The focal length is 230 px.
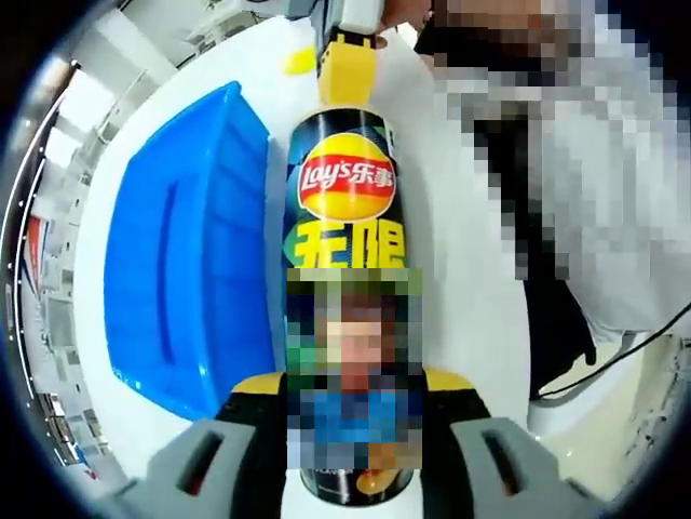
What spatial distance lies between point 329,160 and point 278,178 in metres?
0.10

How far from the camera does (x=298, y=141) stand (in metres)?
0.10

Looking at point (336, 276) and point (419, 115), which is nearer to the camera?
point (336, 276)

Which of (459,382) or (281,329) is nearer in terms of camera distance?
(459,382)

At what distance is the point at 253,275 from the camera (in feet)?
0.46

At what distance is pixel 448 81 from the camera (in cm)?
16.5

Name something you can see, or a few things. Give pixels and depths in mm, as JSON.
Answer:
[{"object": "chip can", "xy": [346, 249], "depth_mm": 86}]

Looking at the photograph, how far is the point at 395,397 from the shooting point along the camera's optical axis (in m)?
0.08

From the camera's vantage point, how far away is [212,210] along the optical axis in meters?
0.10

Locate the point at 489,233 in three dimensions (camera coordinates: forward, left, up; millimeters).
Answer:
(139, -97, 21)

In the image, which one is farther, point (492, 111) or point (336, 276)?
point (492, 111)

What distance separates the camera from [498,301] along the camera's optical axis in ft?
0.43

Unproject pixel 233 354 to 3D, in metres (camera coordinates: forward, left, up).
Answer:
(0.103, 0.064, -0.048)

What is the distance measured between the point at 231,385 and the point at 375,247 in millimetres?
100

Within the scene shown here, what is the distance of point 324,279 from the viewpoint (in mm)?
84

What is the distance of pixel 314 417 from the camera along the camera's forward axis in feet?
0.25

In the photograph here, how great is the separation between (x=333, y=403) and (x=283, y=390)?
2.5cm

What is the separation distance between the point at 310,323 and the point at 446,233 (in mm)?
110
